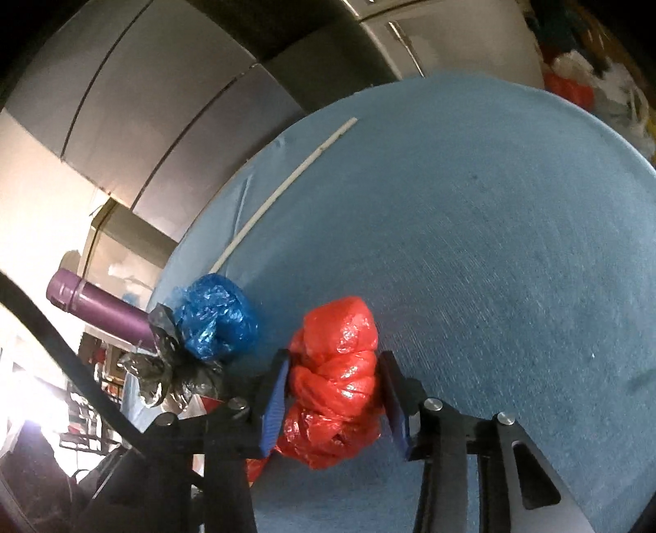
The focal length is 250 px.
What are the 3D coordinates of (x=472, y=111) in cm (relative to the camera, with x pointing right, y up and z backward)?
(15.3, 19.0, -18.6)

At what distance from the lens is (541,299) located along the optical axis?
0.338ft

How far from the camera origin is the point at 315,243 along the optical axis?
22.7 cm

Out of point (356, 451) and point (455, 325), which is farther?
point (455, 325)

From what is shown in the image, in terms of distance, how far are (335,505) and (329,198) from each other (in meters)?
0.260

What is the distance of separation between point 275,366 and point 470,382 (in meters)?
0.099

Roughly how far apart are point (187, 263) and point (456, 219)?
45.5 cm

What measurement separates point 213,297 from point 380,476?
0.512 ft

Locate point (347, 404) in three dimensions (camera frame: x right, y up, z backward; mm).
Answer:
(7, -46, -94)

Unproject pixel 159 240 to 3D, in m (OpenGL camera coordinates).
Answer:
(-0.717, 0.206, -0.869)

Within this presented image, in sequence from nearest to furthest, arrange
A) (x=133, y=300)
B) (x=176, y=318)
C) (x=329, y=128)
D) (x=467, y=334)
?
(x=467, y=334)
(x=176, y=318)
(x=329, y=128)
(x=133, y=300)

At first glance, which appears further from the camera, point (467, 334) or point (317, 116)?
point (317, 116)

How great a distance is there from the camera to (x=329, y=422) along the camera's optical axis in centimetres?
9.3

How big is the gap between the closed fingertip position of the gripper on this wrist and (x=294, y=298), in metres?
0.093

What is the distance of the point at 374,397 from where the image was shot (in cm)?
9.9

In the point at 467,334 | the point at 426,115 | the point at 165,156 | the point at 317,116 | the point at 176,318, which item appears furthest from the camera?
the point at 165,156

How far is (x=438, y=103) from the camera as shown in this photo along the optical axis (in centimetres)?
22.2

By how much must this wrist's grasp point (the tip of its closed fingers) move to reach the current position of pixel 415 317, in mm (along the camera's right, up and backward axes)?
(51, 20, -16)

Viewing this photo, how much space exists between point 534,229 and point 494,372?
0.094 meters

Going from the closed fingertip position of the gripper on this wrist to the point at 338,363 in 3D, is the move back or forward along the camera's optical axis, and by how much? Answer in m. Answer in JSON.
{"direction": "back", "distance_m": 0.030}

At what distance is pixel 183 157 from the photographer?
19.52 inches

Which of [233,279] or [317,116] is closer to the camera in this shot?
[233,279]

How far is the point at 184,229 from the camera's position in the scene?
0.676 m

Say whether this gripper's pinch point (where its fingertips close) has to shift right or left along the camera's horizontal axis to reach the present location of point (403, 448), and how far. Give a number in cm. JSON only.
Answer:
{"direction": "right", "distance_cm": 2.3}

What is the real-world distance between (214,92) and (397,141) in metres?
0.460

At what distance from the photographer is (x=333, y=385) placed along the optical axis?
0.313 feet

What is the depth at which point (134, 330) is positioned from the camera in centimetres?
30.8
